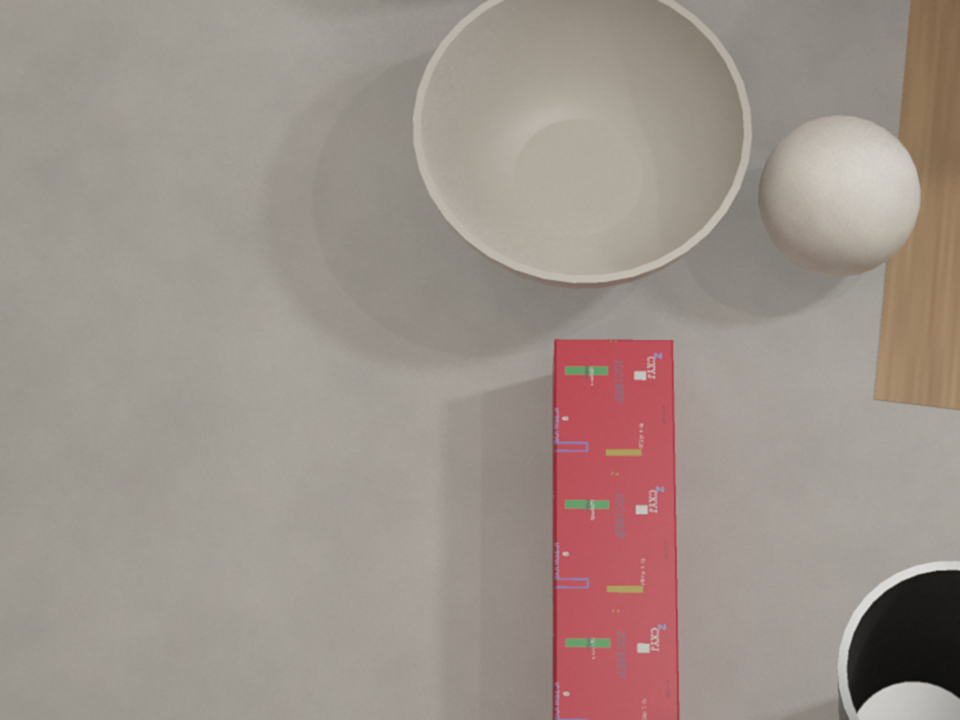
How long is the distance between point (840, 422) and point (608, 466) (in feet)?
0.343

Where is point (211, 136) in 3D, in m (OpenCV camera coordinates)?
(-0.108, -0.090, 1.278)

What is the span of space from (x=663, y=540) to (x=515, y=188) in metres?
0.171

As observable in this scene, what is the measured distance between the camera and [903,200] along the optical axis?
3.975ft

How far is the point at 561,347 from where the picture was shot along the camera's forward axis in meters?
1.204

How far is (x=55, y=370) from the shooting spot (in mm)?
1241

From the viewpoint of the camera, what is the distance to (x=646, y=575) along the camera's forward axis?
3.844ft

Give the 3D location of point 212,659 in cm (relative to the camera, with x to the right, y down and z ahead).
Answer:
(-10.1, 11.3, 119.9)

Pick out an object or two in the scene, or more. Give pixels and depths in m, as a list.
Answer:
- bowl (582,136): 1.273 m

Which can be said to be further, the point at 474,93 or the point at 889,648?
the point at 474,93

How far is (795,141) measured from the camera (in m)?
1.218

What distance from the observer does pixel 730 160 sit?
123.4cm

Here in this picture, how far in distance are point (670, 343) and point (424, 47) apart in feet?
0.581

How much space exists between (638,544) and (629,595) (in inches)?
0.79

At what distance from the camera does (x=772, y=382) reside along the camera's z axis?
4.068ft

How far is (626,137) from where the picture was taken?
1273 millimetres

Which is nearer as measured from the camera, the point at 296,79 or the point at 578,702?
the point at 578,702
